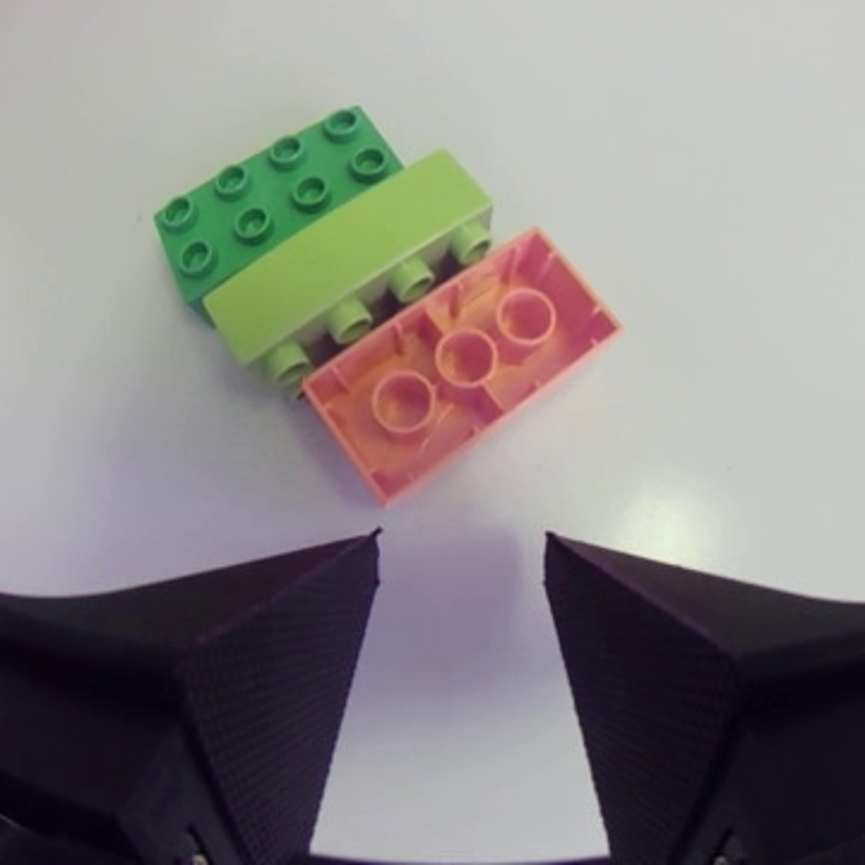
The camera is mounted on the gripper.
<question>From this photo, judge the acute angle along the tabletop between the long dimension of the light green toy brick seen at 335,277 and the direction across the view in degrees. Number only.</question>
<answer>36</answer>
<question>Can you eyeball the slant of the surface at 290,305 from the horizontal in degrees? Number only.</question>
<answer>5</answer>
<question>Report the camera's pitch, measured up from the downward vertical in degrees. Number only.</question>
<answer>9</answer>
